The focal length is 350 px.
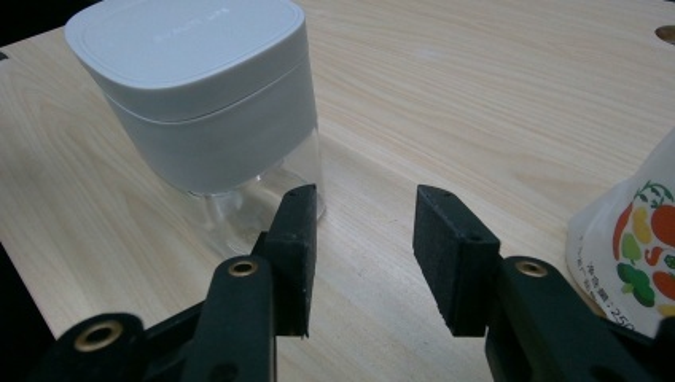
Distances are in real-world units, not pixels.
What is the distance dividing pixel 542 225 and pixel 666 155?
0.290 ft

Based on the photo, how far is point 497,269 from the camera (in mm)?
72

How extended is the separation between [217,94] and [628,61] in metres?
0.36

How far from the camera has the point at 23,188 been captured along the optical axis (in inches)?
9.08

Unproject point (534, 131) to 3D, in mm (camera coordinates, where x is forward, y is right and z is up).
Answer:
(247, 142, 44)

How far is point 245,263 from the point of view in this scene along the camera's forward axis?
0.07 m

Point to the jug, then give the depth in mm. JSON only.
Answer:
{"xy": [198, 104], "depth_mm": 110}

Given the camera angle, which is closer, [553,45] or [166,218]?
[166,218]

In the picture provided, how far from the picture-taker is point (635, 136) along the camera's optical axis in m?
0.24

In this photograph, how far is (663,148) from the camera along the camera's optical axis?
116 millimetres

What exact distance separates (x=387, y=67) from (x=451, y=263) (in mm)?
264

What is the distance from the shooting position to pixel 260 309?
0.185 feet

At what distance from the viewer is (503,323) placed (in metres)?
0.07

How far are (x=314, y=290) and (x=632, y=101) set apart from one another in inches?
11.13

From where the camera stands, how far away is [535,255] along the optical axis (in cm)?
18.5

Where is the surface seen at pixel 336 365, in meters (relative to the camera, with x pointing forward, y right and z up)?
(0.155, 0.000, -0.078)

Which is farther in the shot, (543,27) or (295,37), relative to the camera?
(543,27)

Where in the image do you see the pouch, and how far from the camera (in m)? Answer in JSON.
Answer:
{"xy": [637, 245], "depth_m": 0.123}

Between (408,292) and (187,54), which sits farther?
(408,292)
